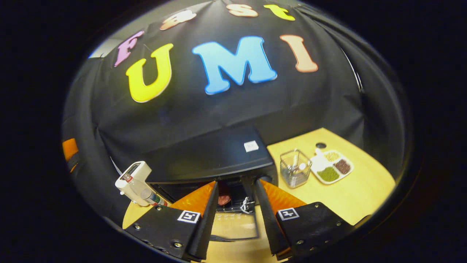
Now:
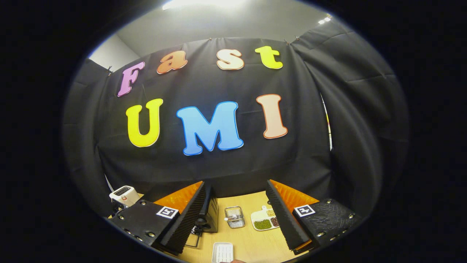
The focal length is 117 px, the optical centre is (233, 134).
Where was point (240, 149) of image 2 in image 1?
[274, 82]
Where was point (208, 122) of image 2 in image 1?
[233, 53]
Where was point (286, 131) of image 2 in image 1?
[317, 67]
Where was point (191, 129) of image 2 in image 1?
[213, 63]
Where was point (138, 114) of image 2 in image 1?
[142, 67]
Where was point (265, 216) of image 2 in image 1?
[326, 163]
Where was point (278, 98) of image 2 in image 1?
[301, 39]
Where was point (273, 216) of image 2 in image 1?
[336, 160]
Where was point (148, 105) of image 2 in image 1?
[154, 54]
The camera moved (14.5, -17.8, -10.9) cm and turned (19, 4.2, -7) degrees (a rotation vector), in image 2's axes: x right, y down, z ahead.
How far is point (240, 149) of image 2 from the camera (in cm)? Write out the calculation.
In image 1: (274, 82)
Lens distortion: too large to triangulate
Depth by eye: about 65.9 cm
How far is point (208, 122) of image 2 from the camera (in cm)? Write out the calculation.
In image 1: (233, 53)
Lens distortion: too large to triangulate
Depth by eye: about 63.8 cm
